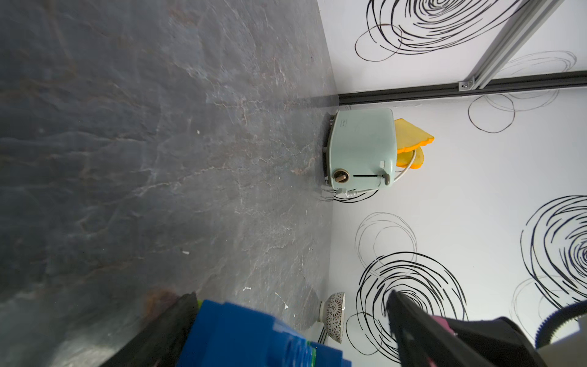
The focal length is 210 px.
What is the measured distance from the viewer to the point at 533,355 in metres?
0.170

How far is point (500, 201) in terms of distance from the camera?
1.958 feet

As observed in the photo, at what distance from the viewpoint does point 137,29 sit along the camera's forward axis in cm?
9.6

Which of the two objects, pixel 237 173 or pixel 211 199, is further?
pixel 237 173

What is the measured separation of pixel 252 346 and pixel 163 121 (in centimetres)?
10.8

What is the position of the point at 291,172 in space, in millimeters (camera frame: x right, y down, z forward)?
(0, -18, 303)

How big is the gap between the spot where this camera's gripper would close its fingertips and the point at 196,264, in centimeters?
7.6

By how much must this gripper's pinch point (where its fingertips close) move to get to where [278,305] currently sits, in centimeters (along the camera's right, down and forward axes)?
(-1.7, 10.1, 18.2)

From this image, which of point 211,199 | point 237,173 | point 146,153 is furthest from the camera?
point 237,173

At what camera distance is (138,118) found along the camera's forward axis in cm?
9.9

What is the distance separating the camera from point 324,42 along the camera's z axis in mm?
465

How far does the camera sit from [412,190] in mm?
677

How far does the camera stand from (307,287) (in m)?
0.422

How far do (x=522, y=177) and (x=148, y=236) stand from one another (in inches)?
34.62

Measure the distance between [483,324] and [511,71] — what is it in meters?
0.731

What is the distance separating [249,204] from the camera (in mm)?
195

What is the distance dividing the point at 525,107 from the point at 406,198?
41.0cm

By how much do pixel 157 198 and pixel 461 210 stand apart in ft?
2.583

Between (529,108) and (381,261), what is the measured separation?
23.93 inches

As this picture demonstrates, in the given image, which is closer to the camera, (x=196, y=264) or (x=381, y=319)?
(x=196, y=264)

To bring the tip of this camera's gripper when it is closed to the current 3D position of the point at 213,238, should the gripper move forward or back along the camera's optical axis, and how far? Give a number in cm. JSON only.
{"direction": "forward", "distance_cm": 5.5}

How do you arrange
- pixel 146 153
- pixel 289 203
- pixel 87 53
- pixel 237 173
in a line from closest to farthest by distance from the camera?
pixel 87 53 → pixel 146 153 → pixel 237 173 → pixel 289 203

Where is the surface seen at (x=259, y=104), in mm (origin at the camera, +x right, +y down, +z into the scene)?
(-32, -76, 206)

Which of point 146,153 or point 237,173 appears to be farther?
point 237,173

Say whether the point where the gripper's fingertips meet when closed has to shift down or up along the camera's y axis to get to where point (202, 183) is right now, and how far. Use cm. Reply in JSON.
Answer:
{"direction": "up", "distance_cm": 5.2}

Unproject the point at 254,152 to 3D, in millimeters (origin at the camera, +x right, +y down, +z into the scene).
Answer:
(-36, -31, 200)

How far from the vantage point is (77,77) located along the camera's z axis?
0.253ft
